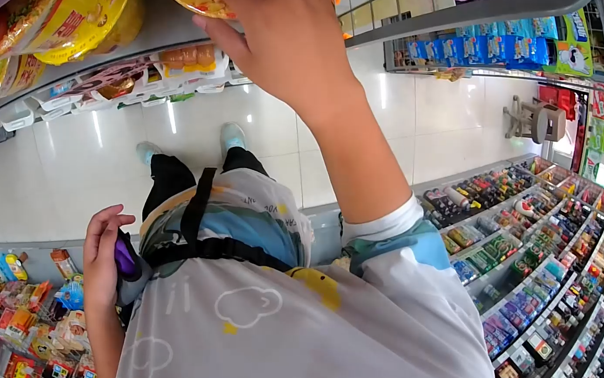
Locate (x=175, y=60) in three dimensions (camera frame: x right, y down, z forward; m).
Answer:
(-0.211, -0.211, 0.371)

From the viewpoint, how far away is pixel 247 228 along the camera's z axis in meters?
0.380

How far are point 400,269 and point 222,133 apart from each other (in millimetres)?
1172

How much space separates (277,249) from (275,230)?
0.105 ft

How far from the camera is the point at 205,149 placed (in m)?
1.272

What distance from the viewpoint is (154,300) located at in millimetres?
273

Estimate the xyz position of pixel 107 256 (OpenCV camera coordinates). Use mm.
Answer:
(-250, 95, 273)

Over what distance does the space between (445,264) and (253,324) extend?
24.0 centimetres

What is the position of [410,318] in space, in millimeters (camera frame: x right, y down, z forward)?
(106, 126, 222)

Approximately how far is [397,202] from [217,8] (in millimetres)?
270

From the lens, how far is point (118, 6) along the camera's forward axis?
0.516 feet

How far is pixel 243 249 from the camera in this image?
349mm

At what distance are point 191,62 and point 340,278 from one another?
1.298ft

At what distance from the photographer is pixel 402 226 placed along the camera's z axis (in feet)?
0.988

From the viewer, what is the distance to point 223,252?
33.2cm

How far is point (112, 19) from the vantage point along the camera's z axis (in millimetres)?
161

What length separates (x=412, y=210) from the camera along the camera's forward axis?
1.011ft

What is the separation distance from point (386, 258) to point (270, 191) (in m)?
0.287
